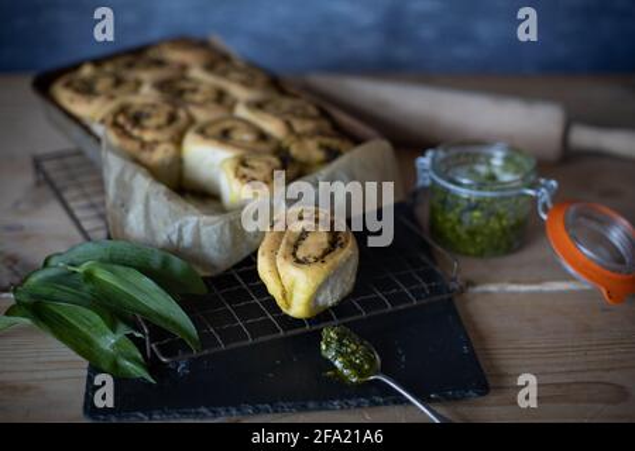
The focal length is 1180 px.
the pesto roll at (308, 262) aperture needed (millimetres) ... 68
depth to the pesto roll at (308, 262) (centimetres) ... 80.7
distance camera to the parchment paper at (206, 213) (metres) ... 0.875
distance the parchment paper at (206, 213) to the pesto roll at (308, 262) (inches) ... 4.2
